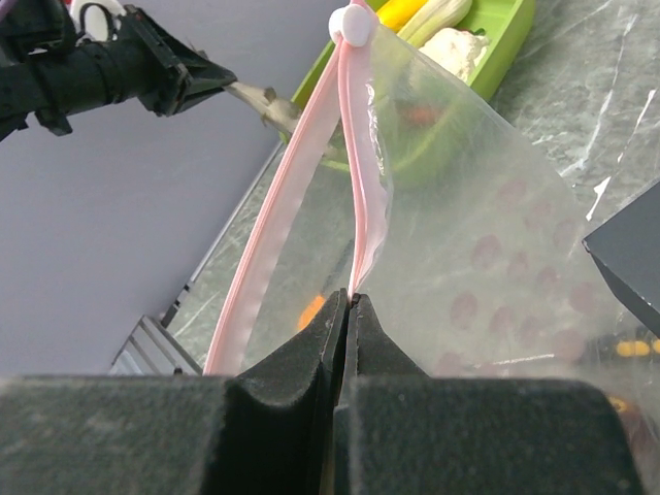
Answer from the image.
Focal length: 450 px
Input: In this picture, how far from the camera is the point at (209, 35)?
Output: It's roughly 702 millimeters from the lens.
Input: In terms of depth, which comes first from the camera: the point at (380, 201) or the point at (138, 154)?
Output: The point at (380, 201) is the nearer one.
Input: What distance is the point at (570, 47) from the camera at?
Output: Estimated at 518 millimeters.
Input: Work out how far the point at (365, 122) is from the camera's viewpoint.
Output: The depth is 166 millimeters.
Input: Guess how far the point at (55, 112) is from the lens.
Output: The camera is 417 millimeters from the point at (55, 112).
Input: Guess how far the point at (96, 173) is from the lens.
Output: Roughly 668 millimeters from the viewpoint.
